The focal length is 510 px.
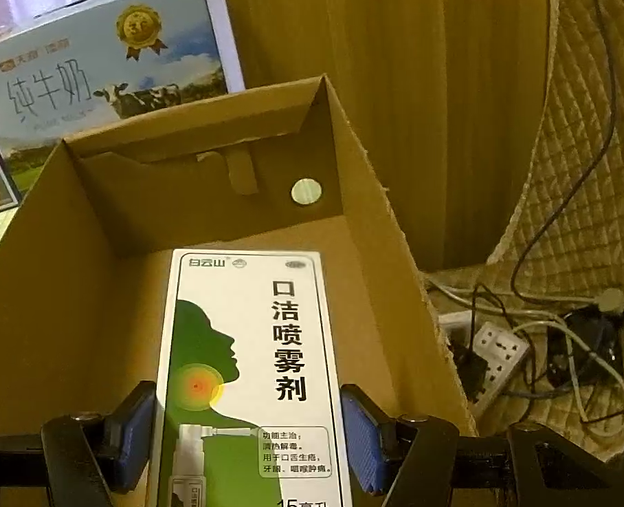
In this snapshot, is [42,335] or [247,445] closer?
[247,445]

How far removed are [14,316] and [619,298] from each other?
2.245ft

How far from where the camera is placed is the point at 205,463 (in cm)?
11.9

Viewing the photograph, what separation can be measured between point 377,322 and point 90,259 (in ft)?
0.742

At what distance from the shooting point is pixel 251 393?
135mm

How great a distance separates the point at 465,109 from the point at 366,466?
0.773 m

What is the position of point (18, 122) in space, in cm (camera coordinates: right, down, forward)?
(-31.9, -14.8, 48.9)

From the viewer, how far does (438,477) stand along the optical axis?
7.5cm

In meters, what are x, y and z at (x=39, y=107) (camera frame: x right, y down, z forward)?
(-0.289, -0.161, 0.486)

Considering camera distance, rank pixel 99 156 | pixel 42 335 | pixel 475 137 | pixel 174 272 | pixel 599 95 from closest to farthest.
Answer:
pixel 174 272, pixel 42 335, pixel 99 156, pixel 599 95, pixel 475 137

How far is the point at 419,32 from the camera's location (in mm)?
687

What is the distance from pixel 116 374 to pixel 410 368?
21.8 centimetres

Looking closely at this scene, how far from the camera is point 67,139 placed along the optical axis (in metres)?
0.362

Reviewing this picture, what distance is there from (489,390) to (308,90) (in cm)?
47.5

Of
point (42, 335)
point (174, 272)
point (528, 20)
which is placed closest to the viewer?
point (174, 272)

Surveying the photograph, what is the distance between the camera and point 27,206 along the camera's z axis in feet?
0.970

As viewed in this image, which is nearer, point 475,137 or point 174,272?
point 174,272

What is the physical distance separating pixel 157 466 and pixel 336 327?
0.815 feet

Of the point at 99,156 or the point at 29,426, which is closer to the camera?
the point at 29,426

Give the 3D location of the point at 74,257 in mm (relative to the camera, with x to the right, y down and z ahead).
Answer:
(-175, 2, 354)

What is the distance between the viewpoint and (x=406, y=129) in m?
0.782

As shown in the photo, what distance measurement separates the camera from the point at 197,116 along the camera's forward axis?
365mm

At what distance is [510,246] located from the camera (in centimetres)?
83.3
